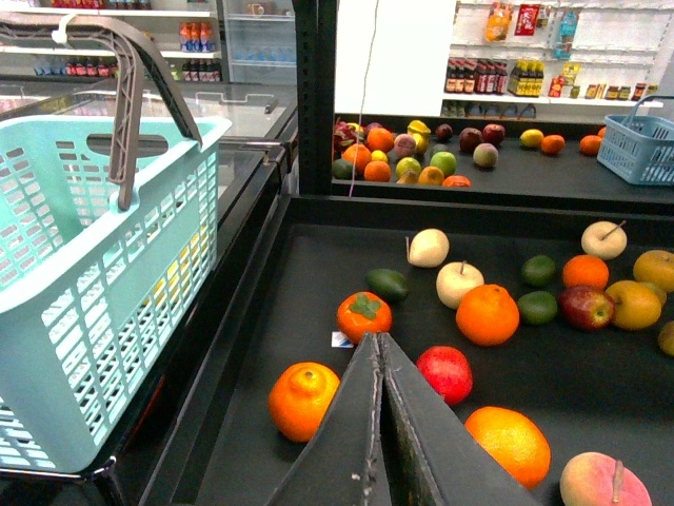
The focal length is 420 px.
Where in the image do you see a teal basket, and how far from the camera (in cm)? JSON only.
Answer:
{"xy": [95, 244], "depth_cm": 25.5}

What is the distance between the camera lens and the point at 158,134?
51.7 centimetres

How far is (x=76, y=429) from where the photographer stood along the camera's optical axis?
28.9 cm

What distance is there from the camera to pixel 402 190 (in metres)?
1.046

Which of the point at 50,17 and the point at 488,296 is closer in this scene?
the point at 50,17

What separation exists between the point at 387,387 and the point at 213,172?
44.5 centimetres

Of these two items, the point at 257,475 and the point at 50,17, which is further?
the point at 257,475

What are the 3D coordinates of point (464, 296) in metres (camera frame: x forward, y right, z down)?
(0.691, 0.212, 0.065)

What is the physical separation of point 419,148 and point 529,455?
1157mm

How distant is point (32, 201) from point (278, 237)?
16.78 inches

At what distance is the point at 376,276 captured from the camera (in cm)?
76.2

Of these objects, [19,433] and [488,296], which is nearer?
[19,433]

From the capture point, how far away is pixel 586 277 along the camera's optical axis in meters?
0.772

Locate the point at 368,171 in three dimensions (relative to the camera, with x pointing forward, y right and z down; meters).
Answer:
(1.199, 0.090, -0.245)

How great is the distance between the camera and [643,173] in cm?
129.7

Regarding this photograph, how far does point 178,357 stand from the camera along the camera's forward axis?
17.54 inches

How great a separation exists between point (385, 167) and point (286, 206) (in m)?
0.389

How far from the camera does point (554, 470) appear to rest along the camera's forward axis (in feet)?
1.639
